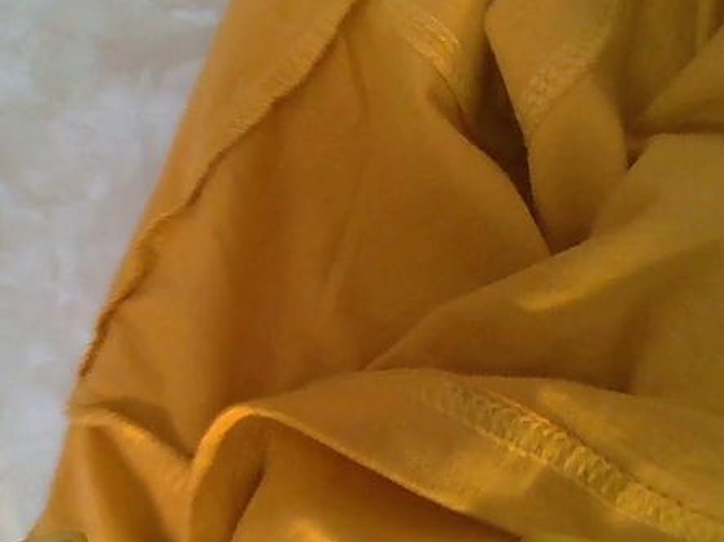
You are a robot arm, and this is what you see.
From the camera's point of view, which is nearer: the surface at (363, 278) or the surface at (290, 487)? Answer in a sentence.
Weighing the surface at (363, 278) against the surface at (290, 487) for camera distance, the nearer is the surface at (290, 487).

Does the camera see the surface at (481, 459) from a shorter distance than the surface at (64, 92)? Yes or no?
yes

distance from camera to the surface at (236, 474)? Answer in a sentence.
Seen from the camera, the surface at (236, 474) lies at a depth of 13.1 centimetres.

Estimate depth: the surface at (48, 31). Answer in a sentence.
From the lens, the surface at (48, 31) is about 18.9 centimetres away.

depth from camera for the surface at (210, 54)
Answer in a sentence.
Relative to the camera, the surface at (210, 54) sits at a depth of 16.8 centimetres.

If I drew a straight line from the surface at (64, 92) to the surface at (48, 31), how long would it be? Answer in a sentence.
Going straight from the surface at (64, 92) to the surface at (48, 31) covers 2.0 centimetres.

